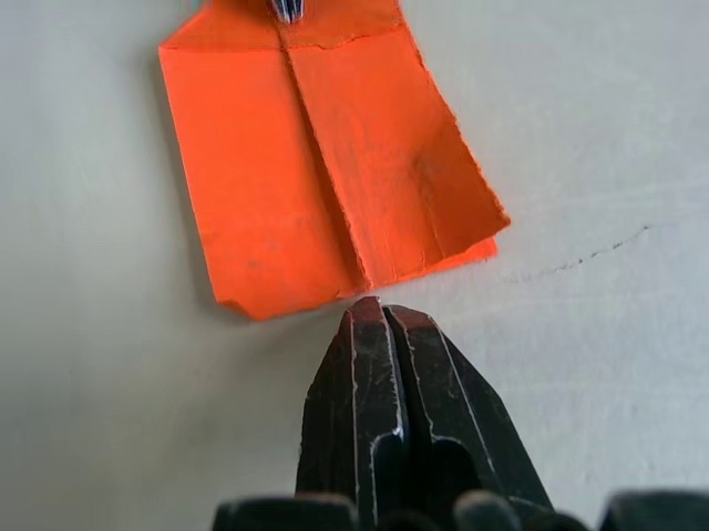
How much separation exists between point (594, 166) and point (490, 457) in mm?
96

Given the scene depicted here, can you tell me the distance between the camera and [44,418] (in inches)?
3.80

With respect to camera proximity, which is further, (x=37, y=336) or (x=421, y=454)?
(x=37, y=336)

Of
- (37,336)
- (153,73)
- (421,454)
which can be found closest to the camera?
(421,454)

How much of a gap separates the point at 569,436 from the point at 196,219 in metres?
0.104

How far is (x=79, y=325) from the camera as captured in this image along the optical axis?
10.2 centimetres

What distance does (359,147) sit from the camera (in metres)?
0.117

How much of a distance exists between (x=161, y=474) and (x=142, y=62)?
109 millimetres

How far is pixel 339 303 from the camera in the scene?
0.356ft

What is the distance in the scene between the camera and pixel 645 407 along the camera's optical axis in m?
0.104

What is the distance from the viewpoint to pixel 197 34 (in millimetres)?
121

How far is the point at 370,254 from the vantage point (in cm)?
10.8

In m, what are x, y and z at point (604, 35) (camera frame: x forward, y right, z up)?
(0.132, 0.078, 0.070)

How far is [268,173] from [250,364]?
0.161 ft

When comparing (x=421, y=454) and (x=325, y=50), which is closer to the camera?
(x=421, y=454)

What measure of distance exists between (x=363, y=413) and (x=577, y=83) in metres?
0.119

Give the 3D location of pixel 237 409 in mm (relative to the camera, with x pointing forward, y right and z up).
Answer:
(100, -27, -34)

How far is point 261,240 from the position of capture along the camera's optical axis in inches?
4.22

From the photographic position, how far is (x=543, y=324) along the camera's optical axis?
0.354 ft

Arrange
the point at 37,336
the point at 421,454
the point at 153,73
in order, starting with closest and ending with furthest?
the point at 421,454, the point at 37,336, the point at 153,73

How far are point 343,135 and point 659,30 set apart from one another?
0.107 m

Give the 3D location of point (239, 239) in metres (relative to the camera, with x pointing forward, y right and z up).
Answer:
(0.107, -0.028, 0.006)
